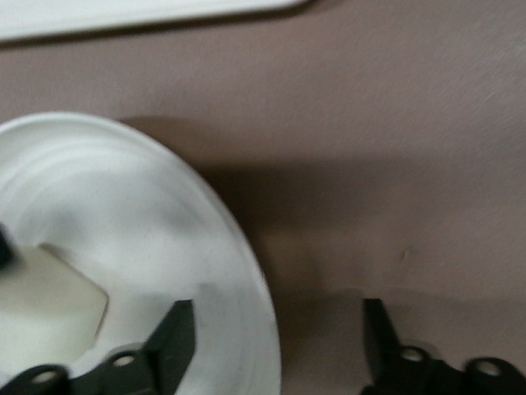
left or right for the bun at pixel column 41, row 307
Answer: left
In the wrist camera, up or down from the end effector centerline, how far is the bun at pixel column 41, row 307?
Answer: up by 0.002 metres
